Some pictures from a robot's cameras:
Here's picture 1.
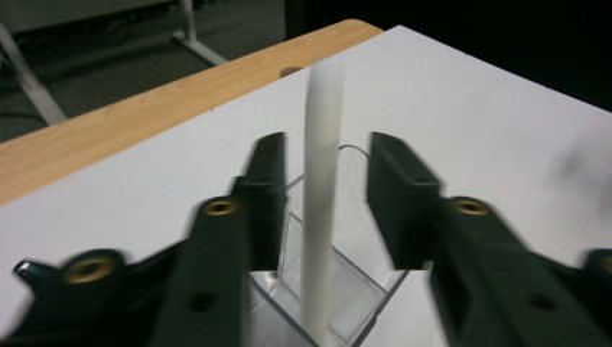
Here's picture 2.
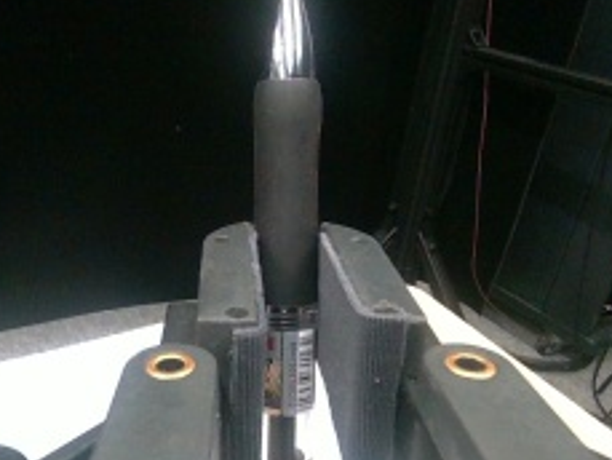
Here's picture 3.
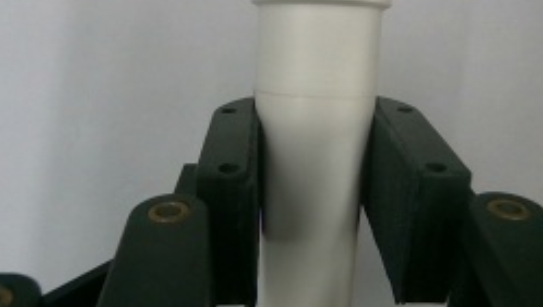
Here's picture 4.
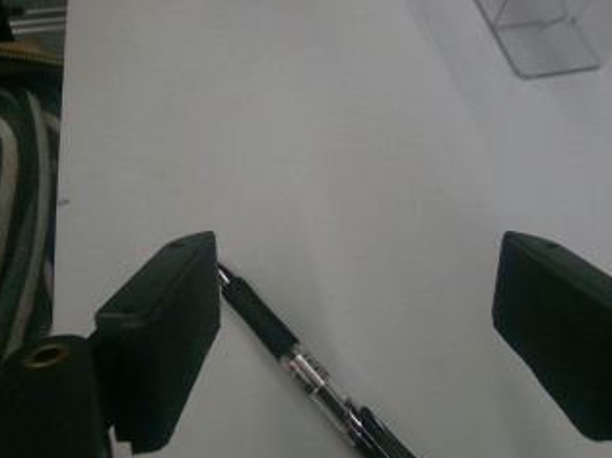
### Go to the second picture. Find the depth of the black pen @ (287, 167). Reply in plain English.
Approximately 10.5 centimetres.

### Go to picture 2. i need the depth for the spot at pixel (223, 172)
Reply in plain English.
I'd say 127.6 centimetres.

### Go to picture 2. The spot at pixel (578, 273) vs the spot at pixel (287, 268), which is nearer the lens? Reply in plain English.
the spot at pixel (287, 268)

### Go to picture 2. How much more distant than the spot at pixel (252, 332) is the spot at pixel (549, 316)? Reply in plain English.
About 150.0 centimetres further away.

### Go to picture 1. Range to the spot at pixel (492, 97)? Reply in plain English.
The depth is 42.2 centimetres.

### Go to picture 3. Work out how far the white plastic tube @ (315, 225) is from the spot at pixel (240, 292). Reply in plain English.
The distance is about 2.3 centimetres.

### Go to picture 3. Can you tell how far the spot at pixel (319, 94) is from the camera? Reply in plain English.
9.1 centimetres, roughly.

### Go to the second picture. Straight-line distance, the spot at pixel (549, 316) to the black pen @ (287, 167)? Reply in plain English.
About 160.9 centimetres.

